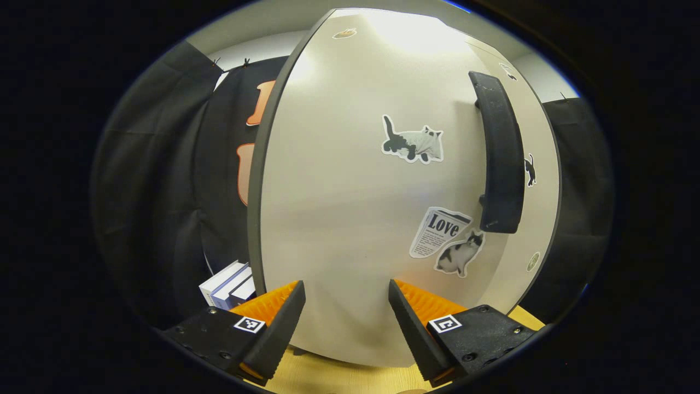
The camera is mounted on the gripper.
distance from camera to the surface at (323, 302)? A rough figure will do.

172 millimeters, roughly.

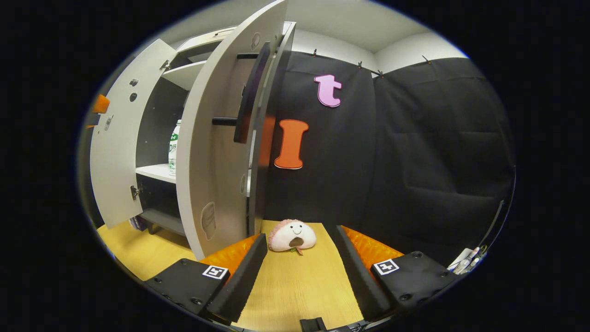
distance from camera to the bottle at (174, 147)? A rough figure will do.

352 millimeters, roughly.

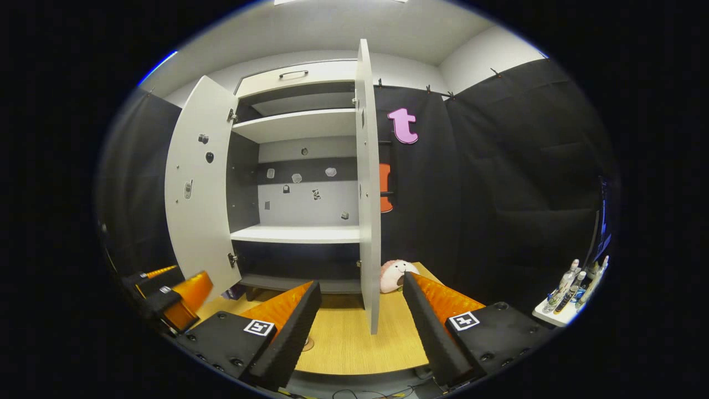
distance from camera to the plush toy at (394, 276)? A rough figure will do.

720 millimeters, roughly.

